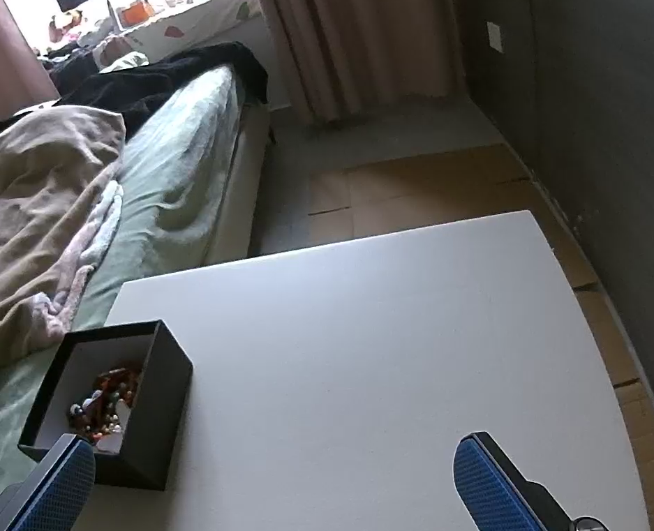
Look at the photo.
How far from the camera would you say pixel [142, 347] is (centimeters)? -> I'd say 31.2 cm.
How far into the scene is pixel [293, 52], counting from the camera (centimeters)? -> About 143.4 cm.
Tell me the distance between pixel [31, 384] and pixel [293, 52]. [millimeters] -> It's about 1417 mm.
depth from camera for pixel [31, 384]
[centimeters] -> Approximately 36.0 cm.
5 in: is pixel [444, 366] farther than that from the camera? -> Yep.
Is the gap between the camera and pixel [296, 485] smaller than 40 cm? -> Yep.
